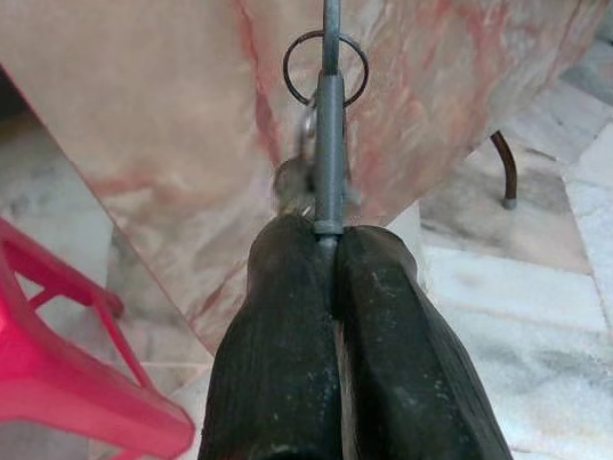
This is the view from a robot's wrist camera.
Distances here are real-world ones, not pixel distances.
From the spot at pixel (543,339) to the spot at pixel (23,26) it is 88.0 centimetres.
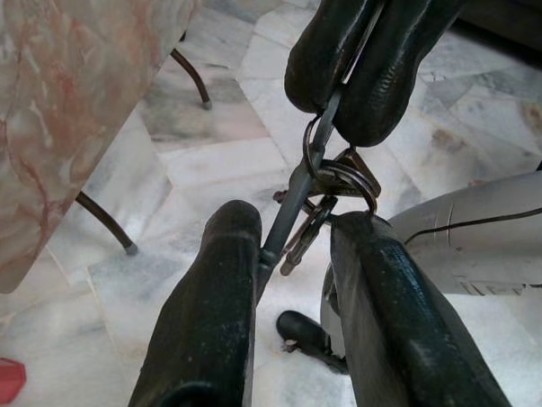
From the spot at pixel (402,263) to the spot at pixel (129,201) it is 89.2 centimetres.
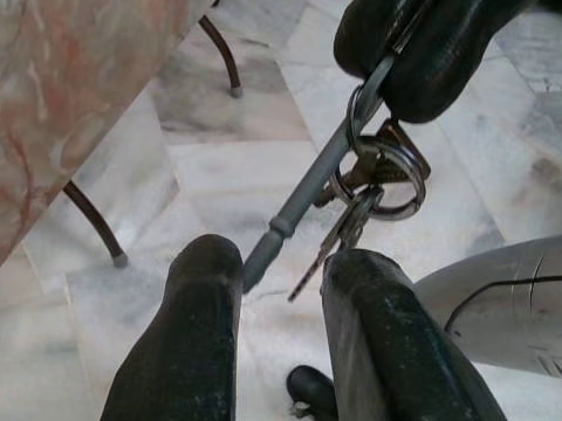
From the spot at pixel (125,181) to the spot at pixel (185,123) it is 18.7 centimetres.
